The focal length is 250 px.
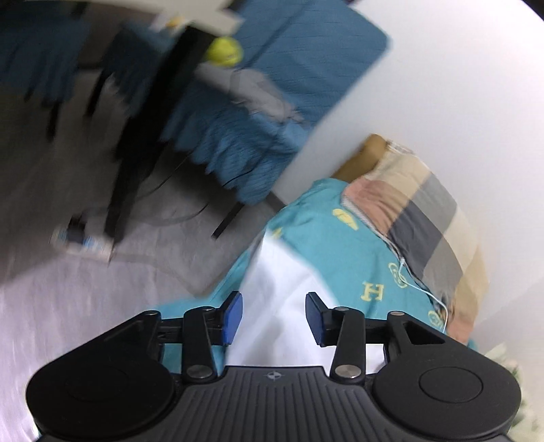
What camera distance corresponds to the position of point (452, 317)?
0.637 meters

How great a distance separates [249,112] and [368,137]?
46.6cm

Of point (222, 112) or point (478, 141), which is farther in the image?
point (478, 141)

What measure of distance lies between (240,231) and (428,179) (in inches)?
27.32

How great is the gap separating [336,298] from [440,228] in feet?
1.866

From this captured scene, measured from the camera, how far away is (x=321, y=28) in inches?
28.02

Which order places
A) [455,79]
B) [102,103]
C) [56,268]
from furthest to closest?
[102,103] → [455,79] → [56,268]

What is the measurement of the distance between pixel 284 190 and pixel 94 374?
3.668 ft

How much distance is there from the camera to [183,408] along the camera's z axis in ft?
0.153

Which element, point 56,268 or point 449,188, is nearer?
point 56,268

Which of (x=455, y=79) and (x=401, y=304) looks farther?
(x=455, y=79)

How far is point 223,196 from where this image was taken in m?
1.012

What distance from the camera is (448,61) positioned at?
0.631 metres

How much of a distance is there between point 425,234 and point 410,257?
0.095 meters

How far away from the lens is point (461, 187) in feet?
2.625

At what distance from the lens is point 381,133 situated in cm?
86.4

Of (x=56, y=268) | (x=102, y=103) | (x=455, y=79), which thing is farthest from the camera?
(x=102, y=103)

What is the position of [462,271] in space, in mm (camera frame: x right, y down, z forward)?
(627, 112, 678)

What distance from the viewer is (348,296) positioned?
349mm

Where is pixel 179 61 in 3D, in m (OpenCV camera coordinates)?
(-0.151, -0.281, 0.314)

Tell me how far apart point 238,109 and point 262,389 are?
62.6 centimetres

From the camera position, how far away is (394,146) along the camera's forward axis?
2.522 feet

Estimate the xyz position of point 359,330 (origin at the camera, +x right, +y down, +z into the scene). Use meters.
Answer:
(0.030, 0.033, 0.083)
